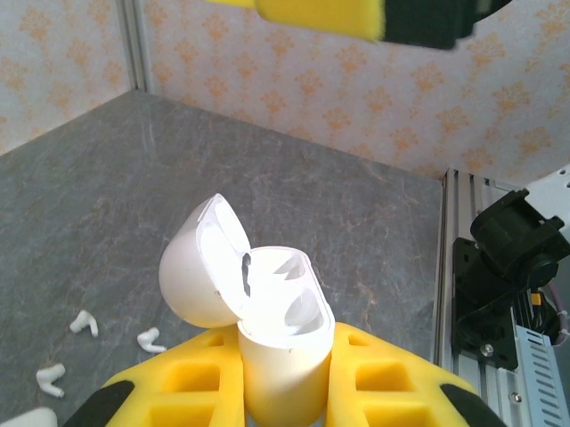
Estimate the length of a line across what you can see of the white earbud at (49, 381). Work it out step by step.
Physical span ≈ 2.3 cm
Edge pixels: (49, 394), (51, 368)
Apparent span = √((51 - 49)² + (394 - 368)²) = 26 px
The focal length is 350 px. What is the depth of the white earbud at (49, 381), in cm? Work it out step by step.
Distance from the camera = focal length · physical span / apparent span = 350 · 2.3 / 26 = 31.0 cm
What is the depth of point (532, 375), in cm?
39.1
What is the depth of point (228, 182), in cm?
58.6
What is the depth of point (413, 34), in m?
0.11
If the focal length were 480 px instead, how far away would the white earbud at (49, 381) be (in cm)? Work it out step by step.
Distance from the camera = focal length · physical span / apparent span = 480 · 2.3 / 26 = 42.5 cm
